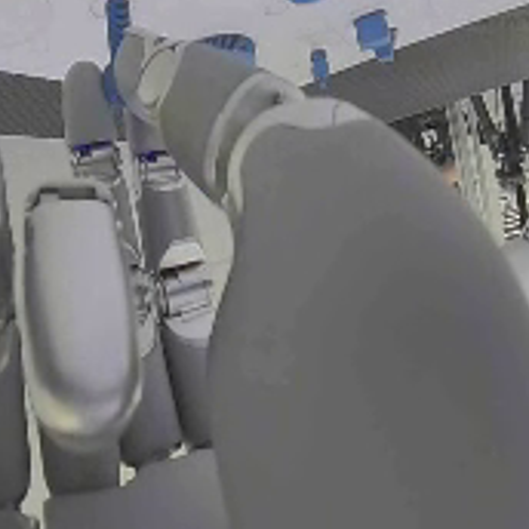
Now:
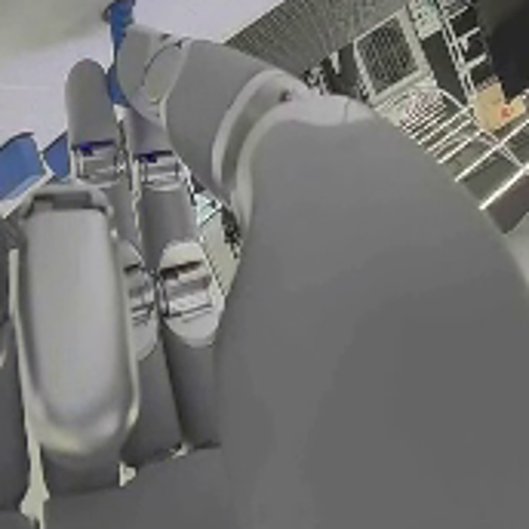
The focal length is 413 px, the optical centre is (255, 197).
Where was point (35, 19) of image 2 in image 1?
out of view
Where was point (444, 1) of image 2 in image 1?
out of view
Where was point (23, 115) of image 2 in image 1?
out of view
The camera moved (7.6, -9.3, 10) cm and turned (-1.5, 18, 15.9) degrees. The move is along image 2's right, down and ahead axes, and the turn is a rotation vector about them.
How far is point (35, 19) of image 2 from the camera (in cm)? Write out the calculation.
Same point in image 1: out of view, so can't triangulate
Estimated depth: about 10.6 cm
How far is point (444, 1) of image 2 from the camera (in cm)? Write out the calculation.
Same point in image 1: out of view, so can't triangulate
Estimated depth: about 304.0 cm
